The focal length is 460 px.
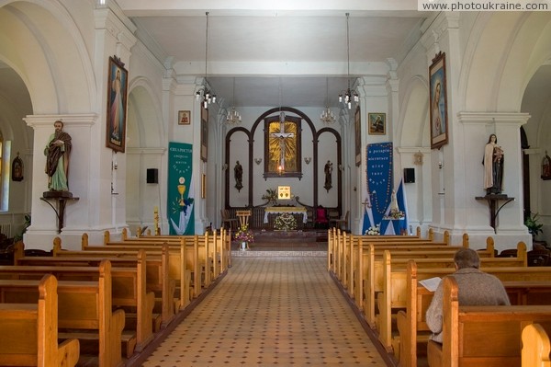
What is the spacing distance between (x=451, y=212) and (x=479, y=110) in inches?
73.9

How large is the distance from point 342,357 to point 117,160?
6497 millimetres

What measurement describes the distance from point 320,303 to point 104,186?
14.9ft

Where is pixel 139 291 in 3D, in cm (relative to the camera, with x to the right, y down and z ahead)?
(-119, 94, 399)

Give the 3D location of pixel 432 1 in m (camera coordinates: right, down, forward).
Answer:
(2.85, -3.30, 8.30)

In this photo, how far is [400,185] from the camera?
1196cm

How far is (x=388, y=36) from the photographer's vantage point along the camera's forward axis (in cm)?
1128

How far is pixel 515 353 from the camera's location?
238cm

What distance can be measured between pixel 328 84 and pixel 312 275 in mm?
9245

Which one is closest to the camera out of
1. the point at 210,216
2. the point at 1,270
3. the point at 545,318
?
the point at 545,318

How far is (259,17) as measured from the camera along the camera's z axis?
10.1 m

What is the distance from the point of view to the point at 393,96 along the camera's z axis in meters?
13.1

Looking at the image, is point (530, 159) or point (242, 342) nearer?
point (242, 342)

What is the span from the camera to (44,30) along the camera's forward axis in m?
7.64

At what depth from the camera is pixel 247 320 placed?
546 cm

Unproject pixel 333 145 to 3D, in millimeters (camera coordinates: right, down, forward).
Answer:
(2621, -1692, 20594)

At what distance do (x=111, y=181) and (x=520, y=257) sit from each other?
7.01 m

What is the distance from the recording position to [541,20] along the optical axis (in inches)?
286

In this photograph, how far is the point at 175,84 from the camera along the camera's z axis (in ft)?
44.5

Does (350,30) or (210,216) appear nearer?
(350,30)

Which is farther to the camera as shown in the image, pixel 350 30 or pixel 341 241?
pixel 350 30

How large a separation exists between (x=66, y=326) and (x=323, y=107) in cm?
1807

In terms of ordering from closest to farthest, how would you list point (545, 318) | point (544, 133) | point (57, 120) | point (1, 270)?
point (545, 318) < point (1, 270) < point (57, 120) < point (544, 133)
